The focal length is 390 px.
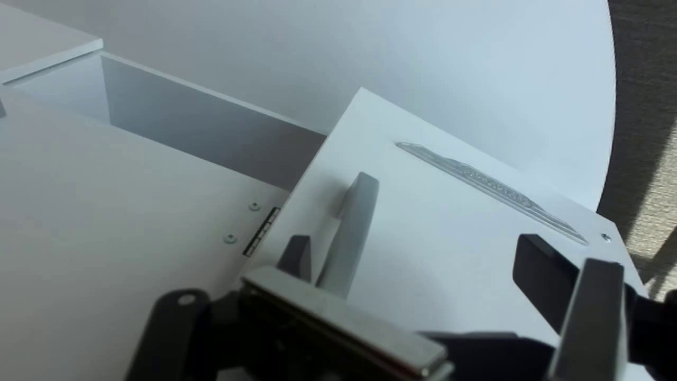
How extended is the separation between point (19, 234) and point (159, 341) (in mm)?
166

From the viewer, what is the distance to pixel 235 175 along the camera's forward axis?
26.9 centimetres

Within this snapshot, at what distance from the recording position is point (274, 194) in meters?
0.263

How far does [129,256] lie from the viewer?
0.203m

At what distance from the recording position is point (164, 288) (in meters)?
0.193

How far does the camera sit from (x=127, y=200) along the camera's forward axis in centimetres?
23.1

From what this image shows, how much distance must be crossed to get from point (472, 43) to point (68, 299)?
1.124 ft

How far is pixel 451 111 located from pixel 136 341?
1.054 ft

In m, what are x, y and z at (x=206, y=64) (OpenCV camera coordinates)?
(-0.146, -0.140, 0.424)

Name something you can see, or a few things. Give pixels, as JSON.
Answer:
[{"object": "handle", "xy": [355, 232]}]

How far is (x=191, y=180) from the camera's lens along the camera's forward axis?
0.841ft

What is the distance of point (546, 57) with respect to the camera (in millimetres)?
333

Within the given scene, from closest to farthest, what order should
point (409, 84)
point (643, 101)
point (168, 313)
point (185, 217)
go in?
point (168, 313)
point (185, 217)
point (409, 84)
point (643, 101)

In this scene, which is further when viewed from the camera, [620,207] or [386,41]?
[620,207]

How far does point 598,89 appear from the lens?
334 mm

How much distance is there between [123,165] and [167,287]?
10.2 centimetres

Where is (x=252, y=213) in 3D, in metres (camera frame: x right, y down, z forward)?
(-0.056, 0.013, 0.246)

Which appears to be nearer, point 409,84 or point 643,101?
point 409,84
